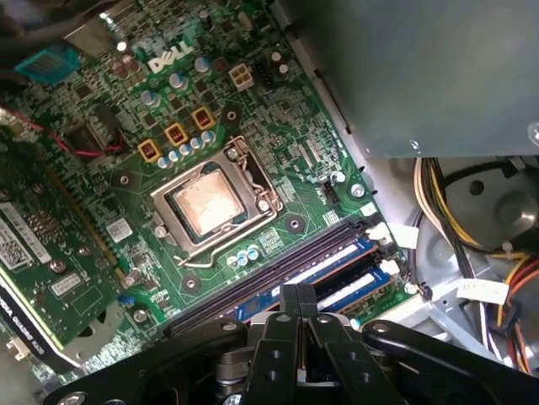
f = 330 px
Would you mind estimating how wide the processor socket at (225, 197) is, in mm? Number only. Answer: 70
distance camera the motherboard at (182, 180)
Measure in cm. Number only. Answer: 19.6
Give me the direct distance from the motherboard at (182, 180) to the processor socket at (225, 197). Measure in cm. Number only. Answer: 2.7
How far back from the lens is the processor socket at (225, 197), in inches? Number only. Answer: 7.7
